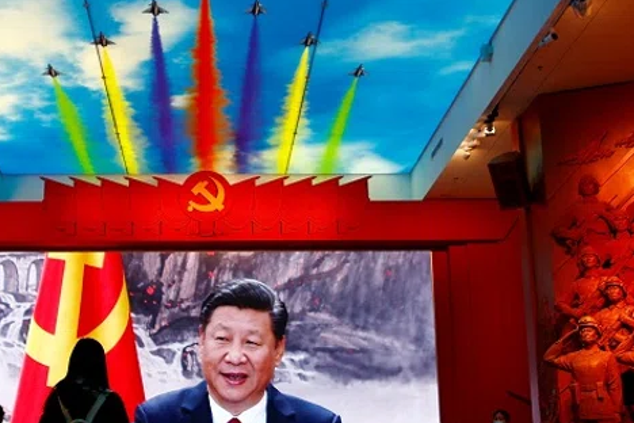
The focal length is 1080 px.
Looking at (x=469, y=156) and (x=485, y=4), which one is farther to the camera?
(x=469, y=156)

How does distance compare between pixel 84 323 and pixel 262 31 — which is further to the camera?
pixel 84 323

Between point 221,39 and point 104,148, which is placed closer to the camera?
point 221,39

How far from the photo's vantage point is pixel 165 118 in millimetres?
14047

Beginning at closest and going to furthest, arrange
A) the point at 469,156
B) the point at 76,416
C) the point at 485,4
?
the point at 76,416, the point at 485,4, the point at 469,156

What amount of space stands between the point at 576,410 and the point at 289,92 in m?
5.17

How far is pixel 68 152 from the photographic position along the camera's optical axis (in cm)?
1535

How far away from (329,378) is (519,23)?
629cm

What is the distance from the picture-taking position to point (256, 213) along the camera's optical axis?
14773 mm

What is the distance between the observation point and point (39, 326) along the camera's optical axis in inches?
605

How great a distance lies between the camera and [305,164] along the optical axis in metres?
16.2

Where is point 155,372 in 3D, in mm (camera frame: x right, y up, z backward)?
(-2285, -2267, -15186)

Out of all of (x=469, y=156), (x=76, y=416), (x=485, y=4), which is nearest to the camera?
(x=76, y=416)

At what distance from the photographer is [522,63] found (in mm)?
10901

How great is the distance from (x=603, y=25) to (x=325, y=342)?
6.91m

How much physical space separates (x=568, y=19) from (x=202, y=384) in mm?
7602

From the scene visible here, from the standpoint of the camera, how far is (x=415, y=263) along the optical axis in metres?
16.0

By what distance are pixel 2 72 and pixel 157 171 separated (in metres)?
4.04

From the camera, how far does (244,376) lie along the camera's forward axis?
49.6ft

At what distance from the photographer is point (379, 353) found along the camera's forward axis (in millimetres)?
15561

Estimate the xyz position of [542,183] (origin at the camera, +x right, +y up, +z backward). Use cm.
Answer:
(235, 29, -1160)

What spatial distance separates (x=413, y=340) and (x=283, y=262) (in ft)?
7.10

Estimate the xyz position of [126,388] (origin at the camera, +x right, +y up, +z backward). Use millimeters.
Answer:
(-2677, -2489, -15107)
